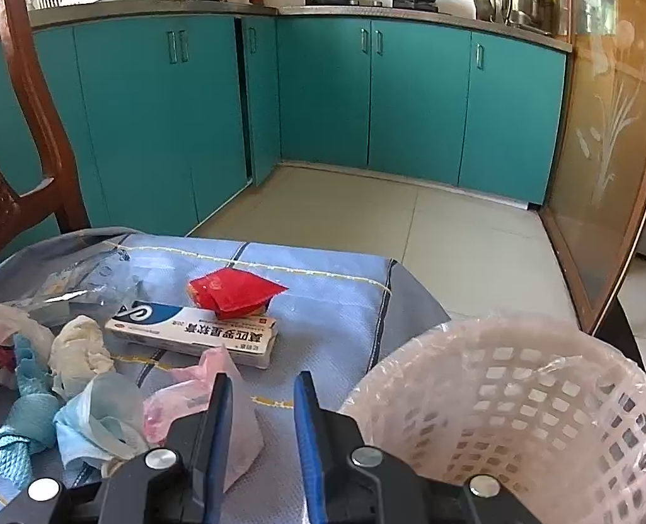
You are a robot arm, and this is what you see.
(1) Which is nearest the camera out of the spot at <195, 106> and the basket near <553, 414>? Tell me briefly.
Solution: The basket near <553, 414> is closer to the camera.
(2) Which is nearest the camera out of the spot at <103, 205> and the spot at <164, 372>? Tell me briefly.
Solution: The spot at <164, 372> is closer to the camera.
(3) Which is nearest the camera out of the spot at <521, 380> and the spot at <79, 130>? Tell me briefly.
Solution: The spot at <521, 380> is closer to the camera.
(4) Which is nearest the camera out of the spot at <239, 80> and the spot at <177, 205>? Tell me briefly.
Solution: The spot at <177, 205> is closer to the camera.
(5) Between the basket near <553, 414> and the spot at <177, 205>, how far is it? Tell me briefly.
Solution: Approximately 1131 mm.
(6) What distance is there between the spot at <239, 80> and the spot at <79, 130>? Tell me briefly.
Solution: Approximately 768 mm.
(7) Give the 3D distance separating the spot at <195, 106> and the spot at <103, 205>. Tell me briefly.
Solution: Estimated: 469 mm.
